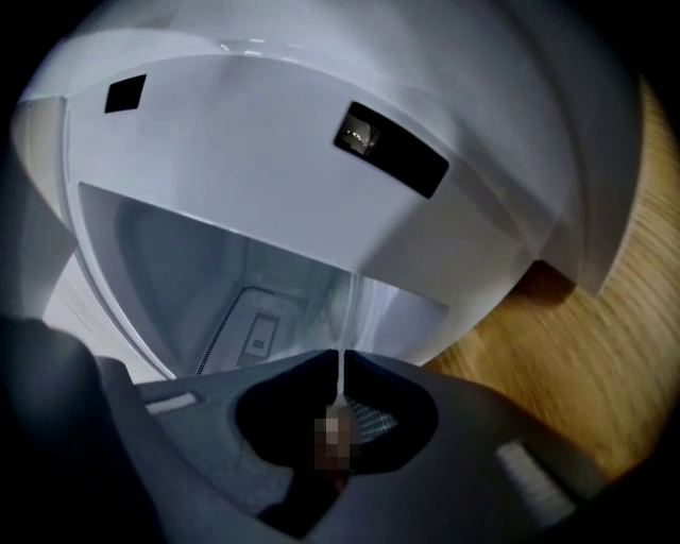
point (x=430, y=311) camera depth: 0.065 meters
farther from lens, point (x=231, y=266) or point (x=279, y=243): point (x=231, y=266)
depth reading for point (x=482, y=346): 0.069 meters
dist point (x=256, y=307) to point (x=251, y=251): 0.126 meters
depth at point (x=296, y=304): 0.386 meters
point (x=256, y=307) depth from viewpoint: 0.333 meters
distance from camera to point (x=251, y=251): 0.321 meters
